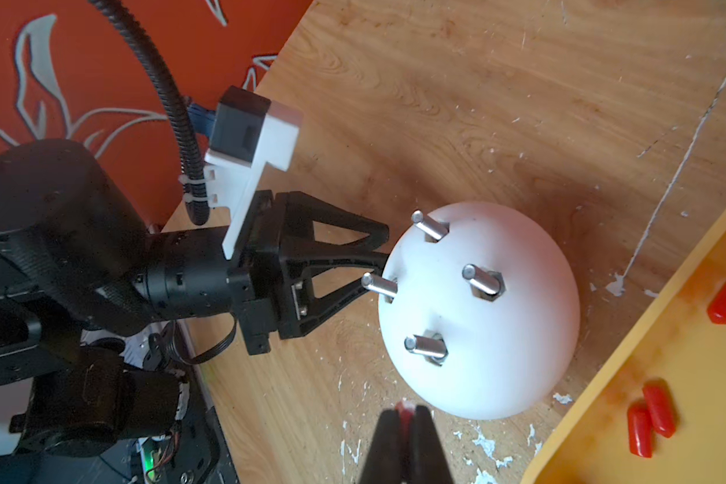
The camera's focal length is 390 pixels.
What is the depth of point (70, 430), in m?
0.340
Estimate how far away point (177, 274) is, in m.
0.245
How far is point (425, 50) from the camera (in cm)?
43.2
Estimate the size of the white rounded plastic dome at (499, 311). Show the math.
Actual size ≈ 10.6 cm
Opposite edges: (379, 311), (579, 311)
Size in the image = 579 - 379 = 200 px
